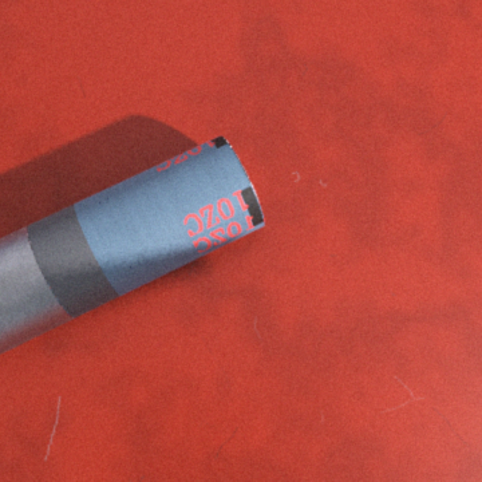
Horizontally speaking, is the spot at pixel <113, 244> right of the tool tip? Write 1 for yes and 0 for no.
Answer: 0
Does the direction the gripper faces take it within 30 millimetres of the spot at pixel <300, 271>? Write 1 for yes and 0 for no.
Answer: 1
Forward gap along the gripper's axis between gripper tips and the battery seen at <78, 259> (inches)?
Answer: About 1.8 inches.
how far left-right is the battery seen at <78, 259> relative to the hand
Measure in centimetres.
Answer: Left by 4.4 centimetres.
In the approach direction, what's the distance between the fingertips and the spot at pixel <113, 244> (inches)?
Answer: About 1.8 inches.
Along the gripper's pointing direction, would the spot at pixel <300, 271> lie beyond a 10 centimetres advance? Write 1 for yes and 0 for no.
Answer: 0
